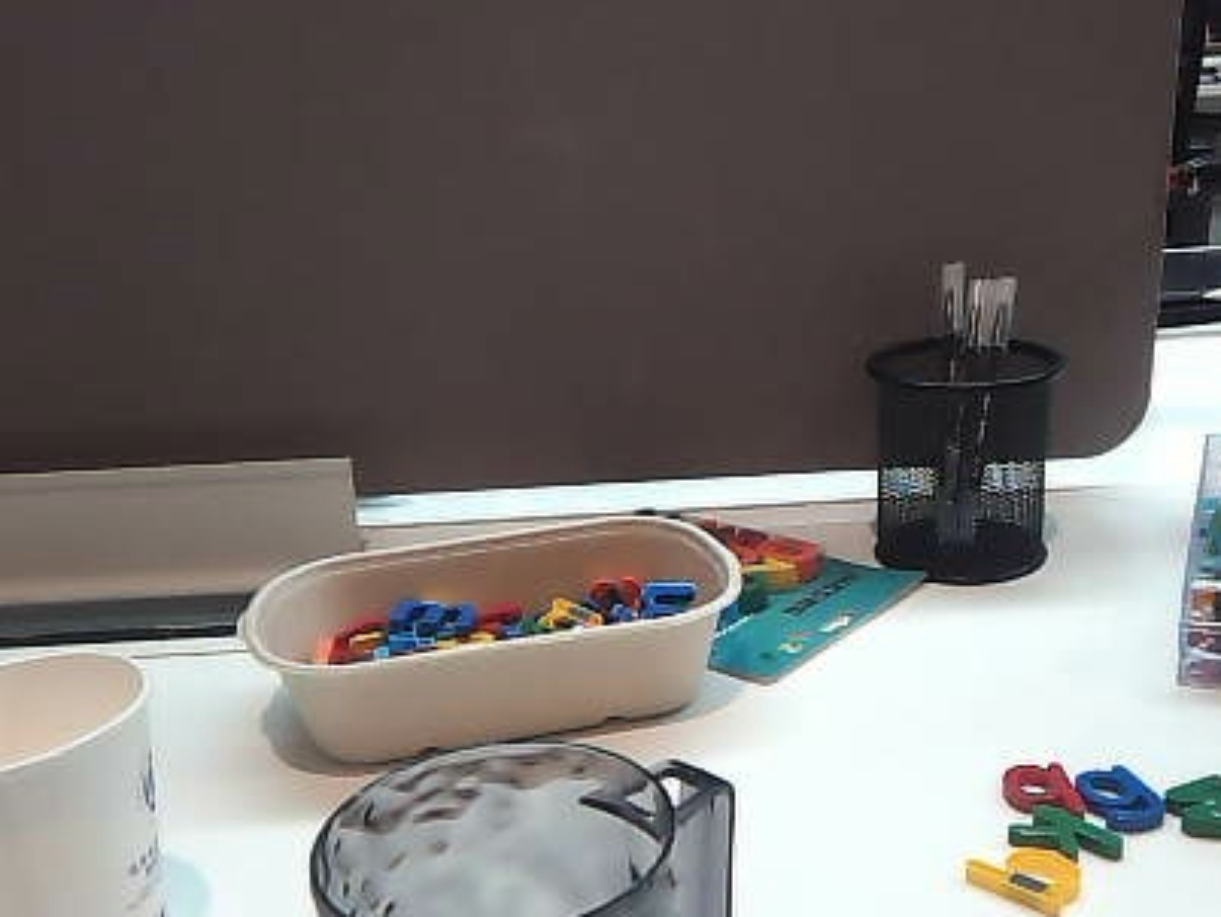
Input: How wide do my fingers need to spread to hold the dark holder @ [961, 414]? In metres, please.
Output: Maybe 0.076 metres.
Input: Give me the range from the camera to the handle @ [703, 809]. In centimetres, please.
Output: Around 32.7 centimetres.
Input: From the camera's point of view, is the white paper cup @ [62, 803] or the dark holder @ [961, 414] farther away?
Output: The dark holder, I'd say.
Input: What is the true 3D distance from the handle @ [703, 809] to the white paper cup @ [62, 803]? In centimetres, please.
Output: Best guess: 16.9 centimetres.
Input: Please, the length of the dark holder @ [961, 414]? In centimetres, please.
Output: I'd say 11.3 centimetres.
